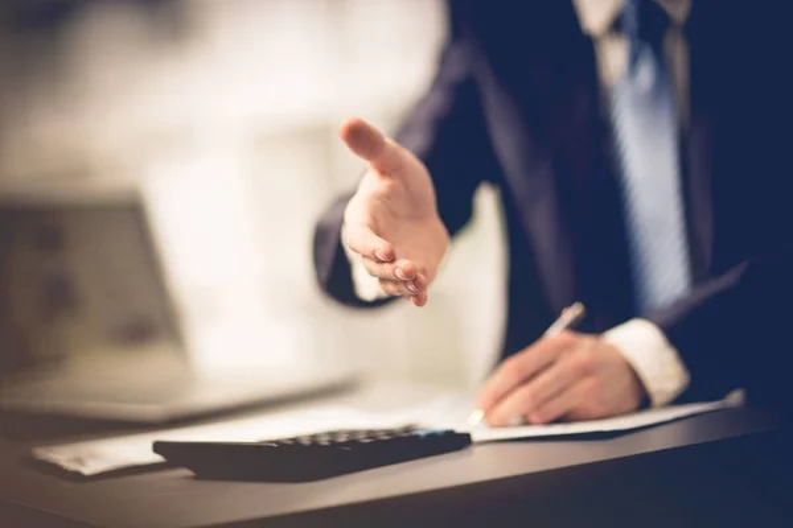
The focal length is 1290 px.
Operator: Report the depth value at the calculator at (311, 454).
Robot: 69.5 centimetres.
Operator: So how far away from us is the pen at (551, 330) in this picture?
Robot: 92.6 centimetres.
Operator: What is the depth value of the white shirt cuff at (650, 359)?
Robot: 87.0 centimetres.
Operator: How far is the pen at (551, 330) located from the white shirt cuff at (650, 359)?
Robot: 8.4 centimetres.
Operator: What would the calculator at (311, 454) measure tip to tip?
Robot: 17.2 centimetres.
